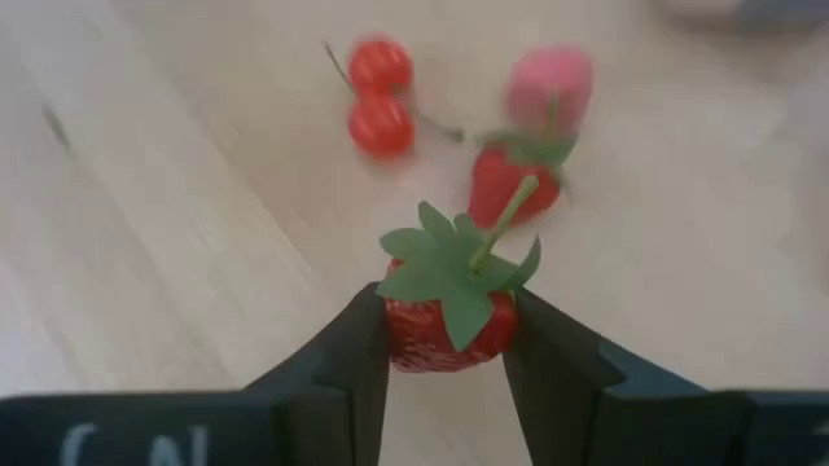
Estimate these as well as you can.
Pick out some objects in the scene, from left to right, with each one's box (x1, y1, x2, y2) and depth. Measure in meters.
- red cherry: [348, 94, 414, 158]; 0.159 m
- red cherry: [348, 38, 413, 94]; 0.163 m
- pink fruit: [506, 45, 593, 136]; 0.151 m

